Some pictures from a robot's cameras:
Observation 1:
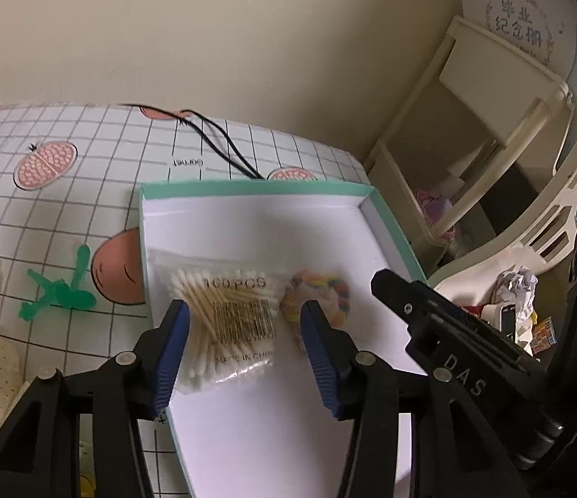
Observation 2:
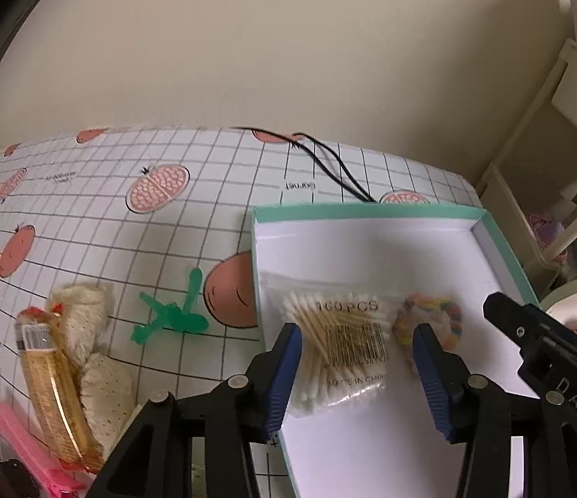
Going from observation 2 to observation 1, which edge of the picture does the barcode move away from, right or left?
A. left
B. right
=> B
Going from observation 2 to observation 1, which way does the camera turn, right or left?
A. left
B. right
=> B
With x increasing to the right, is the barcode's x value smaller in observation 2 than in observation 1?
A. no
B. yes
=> A
